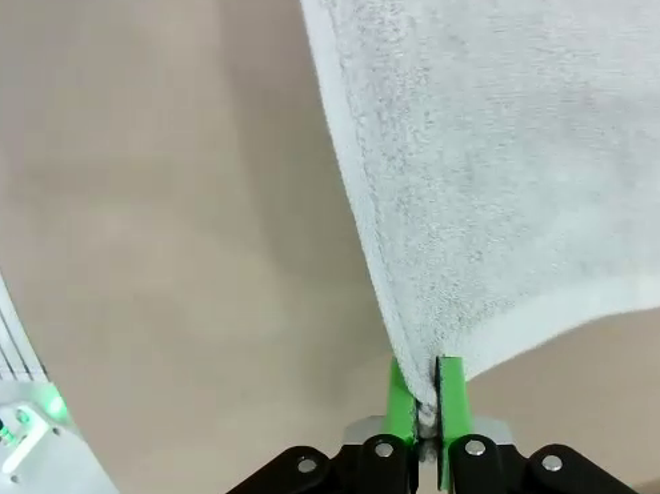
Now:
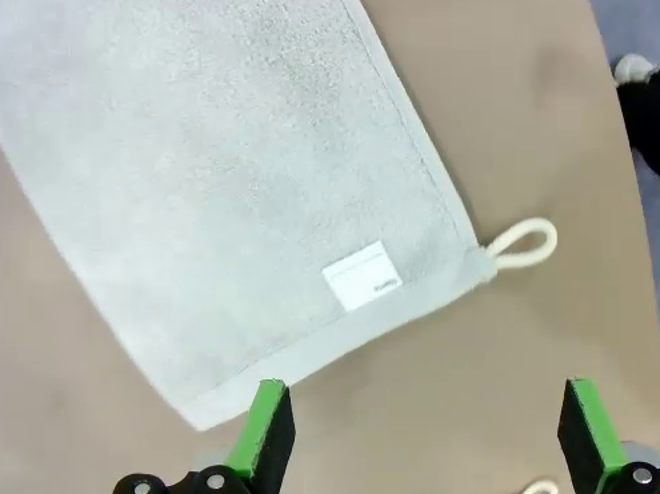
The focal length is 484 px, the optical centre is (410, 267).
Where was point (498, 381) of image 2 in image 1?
out of view
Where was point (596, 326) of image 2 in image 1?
out of view
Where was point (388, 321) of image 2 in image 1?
out of view
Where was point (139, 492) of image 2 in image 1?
on the gripper
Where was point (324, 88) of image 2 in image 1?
out of view
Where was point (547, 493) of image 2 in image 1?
out of view
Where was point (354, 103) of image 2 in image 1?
out of view
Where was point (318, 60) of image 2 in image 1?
out of view
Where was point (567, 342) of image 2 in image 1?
out of view
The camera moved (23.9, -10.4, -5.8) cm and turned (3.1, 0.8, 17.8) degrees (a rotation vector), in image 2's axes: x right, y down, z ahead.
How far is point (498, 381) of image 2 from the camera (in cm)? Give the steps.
Match in image 1: out of view, so can't triangulate
Depth: about 27.2 cm
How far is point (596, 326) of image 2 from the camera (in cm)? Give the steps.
Match in image 1: out of view, so can't triangulate
Depth: about 26.9 cm
